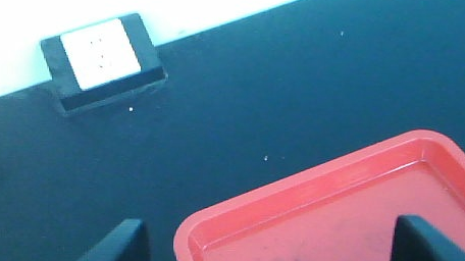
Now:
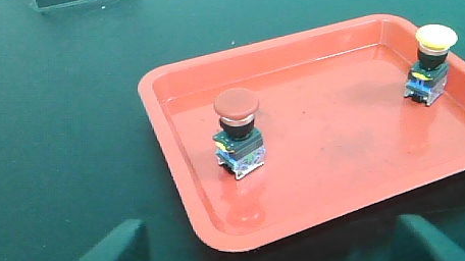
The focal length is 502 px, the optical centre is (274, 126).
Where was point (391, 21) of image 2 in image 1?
[432, 140]
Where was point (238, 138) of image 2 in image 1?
out of view
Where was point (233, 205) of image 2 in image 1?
out of view
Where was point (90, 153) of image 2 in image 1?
out of view
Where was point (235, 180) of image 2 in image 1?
out of view
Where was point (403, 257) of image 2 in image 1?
on the gripper
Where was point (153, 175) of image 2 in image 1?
out of view
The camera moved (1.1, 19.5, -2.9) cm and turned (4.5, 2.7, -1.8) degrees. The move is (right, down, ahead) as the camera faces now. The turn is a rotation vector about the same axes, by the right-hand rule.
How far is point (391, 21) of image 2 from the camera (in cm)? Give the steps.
Match in image 1: (432, 140)
Lens distortion: small
With the camera's turn undone = (432, 140) rotated by (-4.5, -2.7, 1.8) degrees = (406, 184)
Disparity in y = 184 - 21 = 163 px
Pixels from centre = 184 - 126 = 58 px
Depth = (focal length * move down - pixels from centre * move ahead) / disparity = (502 * 19.5 - 58 * (-2.9)) / 163 = (9789 - (-168.2)) / 163 = 9957.2 / 163 = 61.1 cm
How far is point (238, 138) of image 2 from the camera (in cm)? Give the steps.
Match in image 1: out of view, so can't triangulate
Depth ~ 43.2 cm
